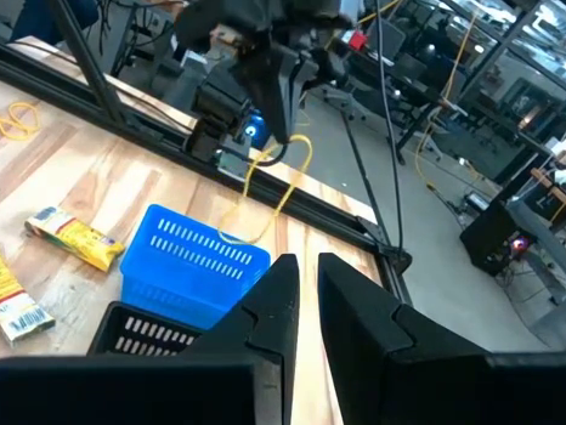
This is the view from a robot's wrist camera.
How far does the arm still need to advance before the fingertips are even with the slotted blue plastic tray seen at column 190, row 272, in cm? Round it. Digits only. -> 32
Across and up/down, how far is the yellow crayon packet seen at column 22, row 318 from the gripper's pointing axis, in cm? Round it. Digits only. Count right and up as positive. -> -22, -14
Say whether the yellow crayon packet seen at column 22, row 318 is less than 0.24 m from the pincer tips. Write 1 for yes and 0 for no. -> 0
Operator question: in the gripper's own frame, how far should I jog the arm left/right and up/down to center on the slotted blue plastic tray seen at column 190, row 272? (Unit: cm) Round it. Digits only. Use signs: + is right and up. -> -12, -18
